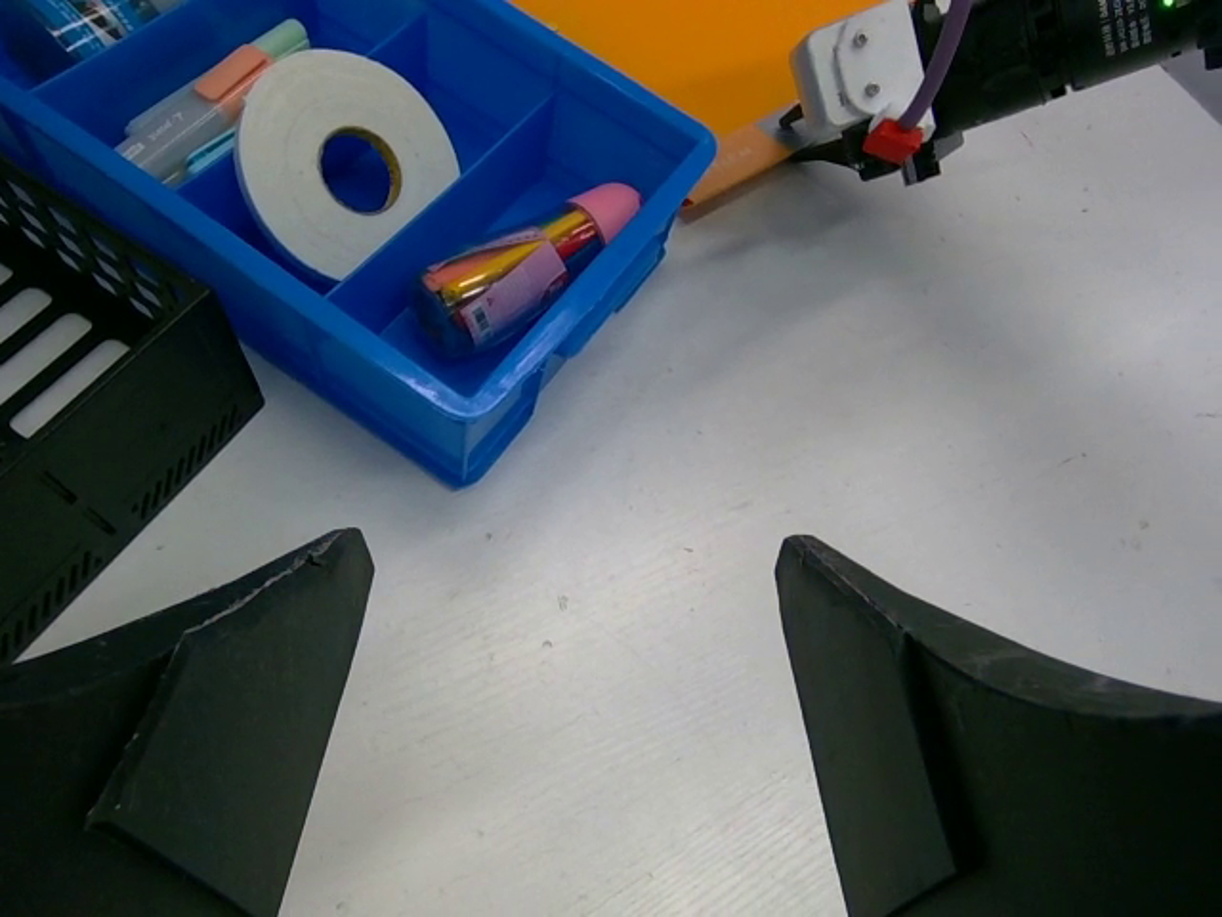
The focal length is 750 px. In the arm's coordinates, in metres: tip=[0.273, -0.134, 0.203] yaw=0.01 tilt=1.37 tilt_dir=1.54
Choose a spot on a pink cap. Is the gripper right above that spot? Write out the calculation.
Pink cap: pixel (613, 205)
Going straight down, the gripper lands at: (499, 708)
Gap right in the picture ≈ 0.037 m
Gap up in the picture ≈ 0.236 m
Picture right, in the arm's axes = (cos(yaw), sin(yaw)) = (cos(0.01), sin(0.01)) = (1.000, 0.010)
Picture up, in the arm's axes = (-sin(yaw), cos(yaw)) = (-0.010, 1.000)
Move = gap right × picture right + gap up × picture up = 0.037 × (1.000, 0.010) + 0.236 × (-0.010, 1.000) = (0.035, 0.236) m
Goal = tip + move = (0.273, -0.134) + (0.035, 0.236) = (0.308, 0.102) m
Distance to move = √(0.035² + 0.236²) = 0.239 m
Lined up (within 0.02 m)? 0.239 ≥ 0.02, so no
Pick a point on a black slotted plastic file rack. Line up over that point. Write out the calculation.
Black slotted plastic file rack: pixel (90, 472)
Going straight down, the gripper lands at: (499, 708)
Gap right in the picture ≈ -0.154 m
Gap up in the picture ≈ 0.065 m
Picture right, in the arm's axes = (cos(yaw), sin(yaw)) = (cos(0.01), sin(0.01)) = (1.000, 0.010)
Picture up, in the arm's axes = (-sin(yaw), cos(yaw)) = (-0.010, 1.000)
Move = gap right × picture right + gap up × picture up = -0.154 × (1.000, 0.010) + 0.065 × (-0.010, 1.000) = (-0.155, 0.063) m
Goal = tip + move = (0.273, -0.134) + (-0.155, 0.063) = (0.118, -0.071) m
Distance to move = √((-0.155)² + 0.063²) = 0.167 m
Lined up before the move (within 0.02 m)? 0.167 ≥ 0.02, so no
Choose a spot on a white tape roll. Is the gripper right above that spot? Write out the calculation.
White tape roll: pixel (316, 96)
Going straight down, the gripper lands at: (499, 708)
Gap right in the picture ≈ -0.107 m
Gap up in the picture ≈ 0.252 m
Picture right, in the arm's axes = (cos(yaw), sin(yaw)) = (cos(0.01), sin(0.01)) = (1.000, 0.010)
Picture up, in the arm's axes = (-sin(yaw), cos(yaw)) = (-0.010, 1.000)
Move = gap right × picture right + gap up × picture up = -0.107 × (1.000, 0.010) + 0.252 × (-0.010, 1.000) = (-0.110, 0.251) m
Goal = tip + move = (0.273, -0.134) + (-0.110, 0.251) = (0.163, 0.117) m
Distance to move = √((-0.110)² + 0.251²) = 0.274 m
Lined up (within 0.02 m)? 0.274 ≥ 0.02, so no
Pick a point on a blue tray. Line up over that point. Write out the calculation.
Blue tray: pixel (545, 123)
Going straight down, the gripper lands at: (499, 708)
Gap right in the picture ≈ 0.000 m
Gap up in the picture ≈ 0.280 m
Picture right, in the arm's axes = (cos(yaw), sin(yaw)) = (cos(0.01), sin(0.01)) = (1.000, 0.010)
Picture up, in the arm's axes = (-sin(yaw), cos(yaw)) = (-0.010, 1.000)
Move = gap right × picture right + gap up × picture up = 0.000 × (1.000, 0.010) + 0.280 × (-0.010, 1.000) = (-0.003, 0.280) m
Goal = tip + move = (0.273, -0.134) + (-0.003, 0.280) = (0.270, 0.146) m
Distance to move = √((-0.003)² + 0.280²) = 0.280 m
Lined up before the move (within 0.02 m)? 0.280 ≥ 0.02, so no
